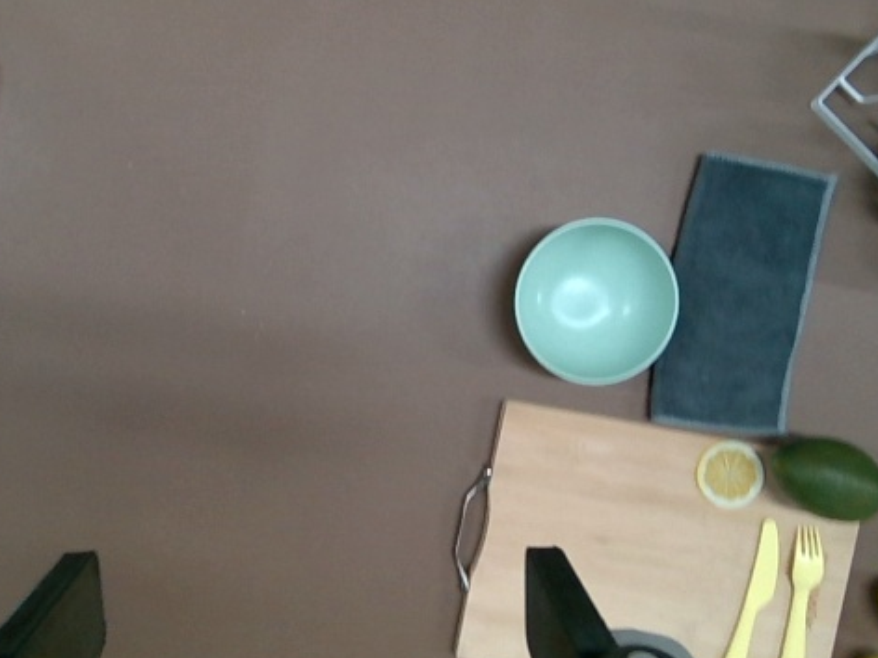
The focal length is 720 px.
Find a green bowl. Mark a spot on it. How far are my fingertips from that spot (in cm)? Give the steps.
Where the fingertips would meet: at (316, 560), depth ~ 16.4 cm
Green bowl: at (596, 302), depth ~ 61.9 cm
Forward = object depth - fingertip depth = 61.9 - 16.4 = 45.5 cm
Right of the fingertips ~ 21.1 cm
Down from the fingertips ~ -5.6 cm
Straight-line distance = sqrt(forward**2 + right**2 + down**2) = sqrt(45.5**2 + 21.1**2 + (-5.6)**2) = 50.5 cm
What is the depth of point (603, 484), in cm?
62.5
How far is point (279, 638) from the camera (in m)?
0.643
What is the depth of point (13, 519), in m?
0.642
